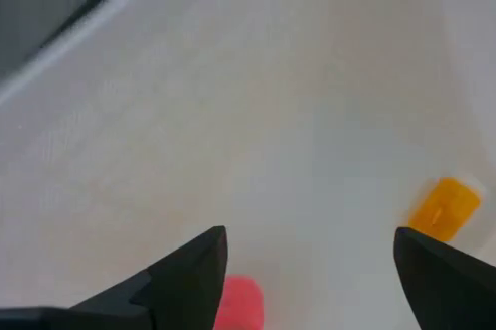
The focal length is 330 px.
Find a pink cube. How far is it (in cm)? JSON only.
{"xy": [234, 314], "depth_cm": 32.7}
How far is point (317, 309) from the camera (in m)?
0.338
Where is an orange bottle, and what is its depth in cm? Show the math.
Pixel: (443, 207)
Edges: (428, 197), (462, 225)
Size in pixels = sqrt((462 - 428)^2 + (225 - 197)^2) = 44 px
True size: about 4.5 cm
Depth = focal length * true size / size in pixels = 330 * 4.5 / 44 = 33.8 cm
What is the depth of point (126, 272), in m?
0.311
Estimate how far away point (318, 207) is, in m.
0.371
